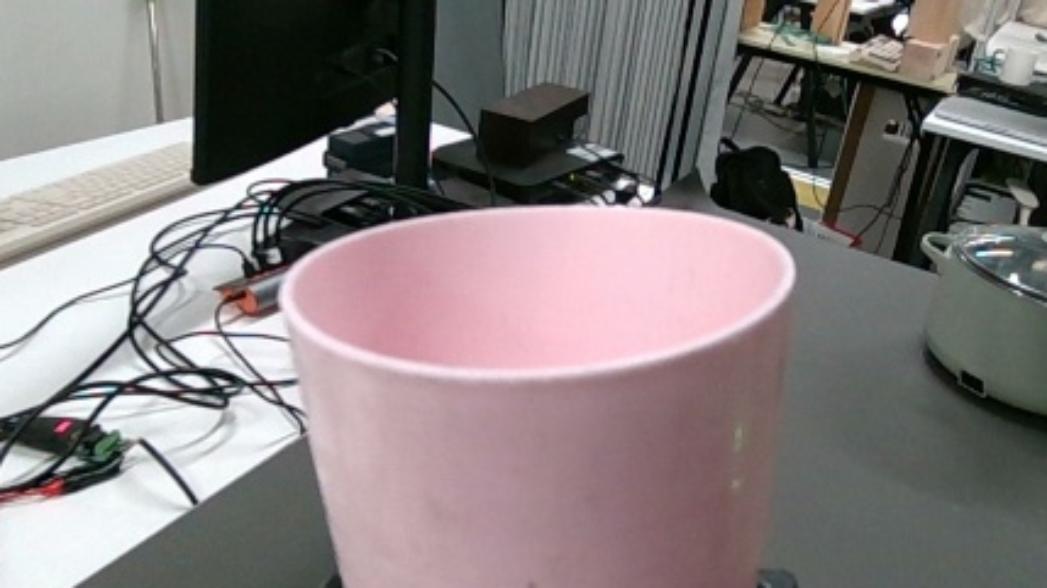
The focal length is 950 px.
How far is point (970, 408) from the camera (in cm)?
100.4
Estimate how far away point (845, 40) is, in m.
2.843
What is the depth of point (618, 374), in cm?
9.6
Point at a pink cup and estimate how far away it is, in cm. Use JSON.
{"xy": [543, 389], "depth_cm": 9.6}
